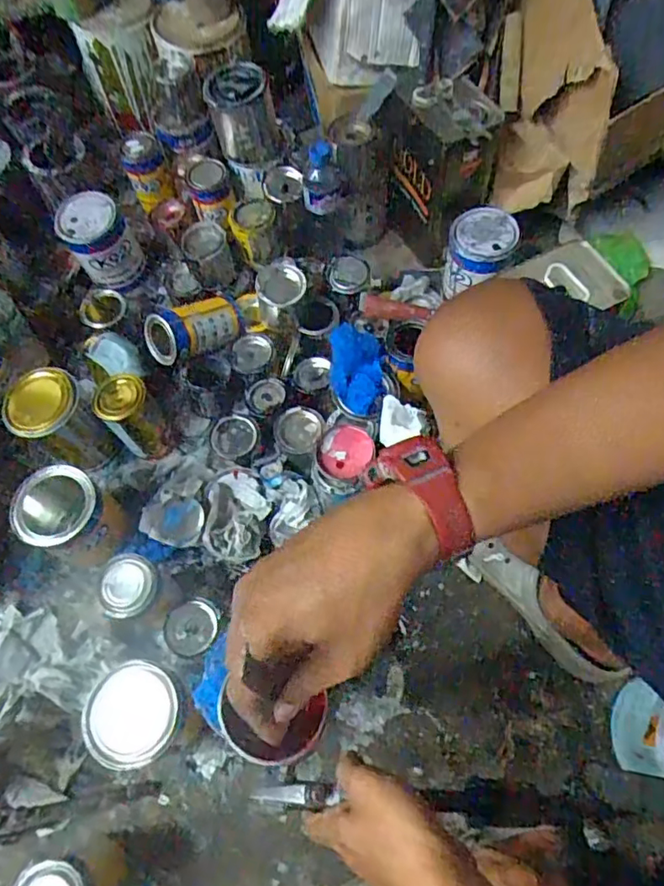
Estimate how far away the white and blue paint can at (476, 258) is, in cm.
90.3
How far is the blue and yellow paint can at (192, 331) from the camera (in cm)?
84.6
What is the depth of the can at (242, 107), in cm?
88.9
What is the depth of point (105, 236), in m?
0.894
